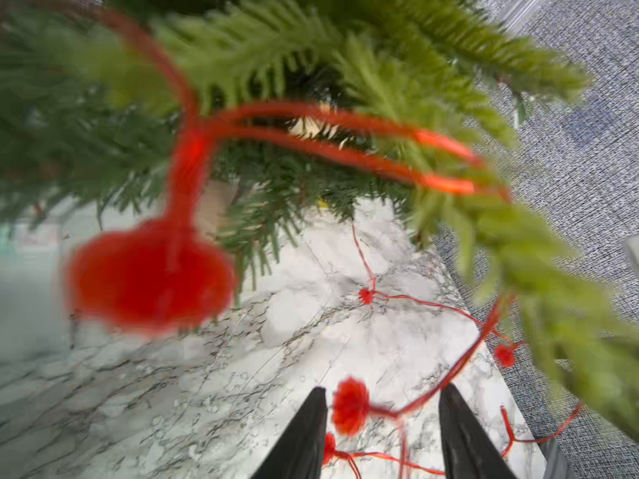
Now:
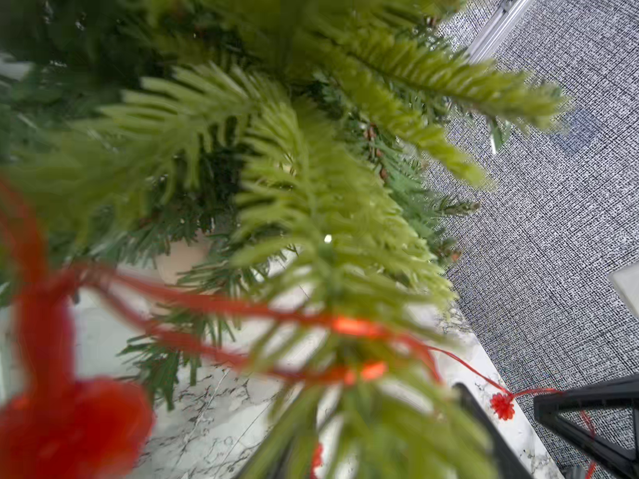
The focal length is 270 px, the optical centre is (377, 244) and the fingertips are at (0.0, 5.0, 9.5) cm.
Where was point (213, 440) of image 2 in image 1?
[231, 373]
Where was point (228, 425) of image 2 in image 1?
[244, 362]
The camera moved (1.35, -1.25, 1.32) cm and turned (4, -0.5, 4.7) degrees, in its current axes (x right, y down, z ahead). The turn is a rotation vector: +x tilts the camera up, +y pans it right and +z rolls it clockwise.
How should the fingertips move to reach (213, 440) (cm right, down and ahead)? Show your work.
Match in image 1: (231, 373)
Lens distortion: small, but non-square pixels can throw off triangulation
Depth ≈ 19.6 cm
Right of the camera ≈ -12.1 cm
Down from the camera ≈ 13.3 cm
From the fingertips = (right, down, depth) - fingertips = (-12.1, 13.3, 19.6) - (0.0, 5.0, 9.5) = (-12.1, 8.3, 10.1) cm
Between the fingers? no
